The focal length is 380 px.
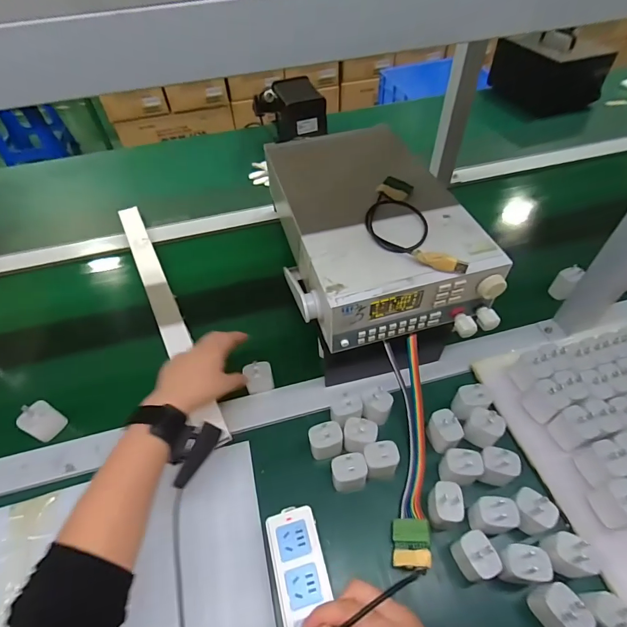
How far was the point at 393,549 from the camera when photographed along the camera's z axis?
422 millimetres

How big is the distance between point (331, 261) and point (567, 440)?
0.364m

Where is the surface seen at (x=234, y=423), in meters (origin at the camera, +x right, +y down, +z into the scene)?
(-0.116, 0.161, 0.552)

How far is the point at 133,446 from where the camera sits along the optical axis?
35.6 cm

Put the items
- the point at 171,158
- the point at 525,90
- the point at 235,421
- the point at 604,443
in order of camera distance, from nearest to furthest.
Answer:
the point at 604,443, the point at 235,421, the point at 171,158, the point at 525,90

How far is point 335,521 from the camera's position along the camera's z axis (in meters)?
0.449

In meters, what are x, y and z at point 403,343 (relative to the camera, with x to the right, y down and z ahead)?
(0.115, 0.038, 0.482)

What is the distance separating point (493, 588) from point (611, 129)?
48.03 inches

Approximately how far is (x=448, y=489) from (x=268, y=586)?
0.731ft

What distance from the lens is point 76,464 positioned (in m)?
0.505

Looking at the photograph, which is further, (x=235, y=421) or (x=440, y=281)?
(x=235, y=421)

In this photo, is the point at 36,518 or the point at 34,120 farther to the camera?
the point at 34,120

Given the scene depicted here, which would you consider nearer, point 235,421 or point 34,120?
point 235,421

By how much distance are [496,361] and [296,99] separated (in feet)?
2.385

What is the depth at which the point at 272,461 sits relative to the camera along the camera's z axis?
1.588ft

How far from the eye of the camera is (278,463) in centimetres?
48.1

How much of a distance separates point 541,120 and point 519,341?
84.6cm

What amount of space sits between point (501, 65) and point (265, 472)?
127.0 cm

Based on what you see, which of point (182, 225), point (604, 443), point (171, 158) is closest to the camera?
point (604, 443)

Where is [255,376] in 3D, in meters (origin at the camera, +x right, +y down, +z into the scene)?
(-0.083, 0.089, 0.537)

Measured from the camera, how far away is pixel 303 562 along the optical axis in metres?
0.397

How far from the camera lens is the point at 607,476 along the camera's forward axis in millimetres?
417

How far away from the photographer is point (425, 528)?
1.353 ft
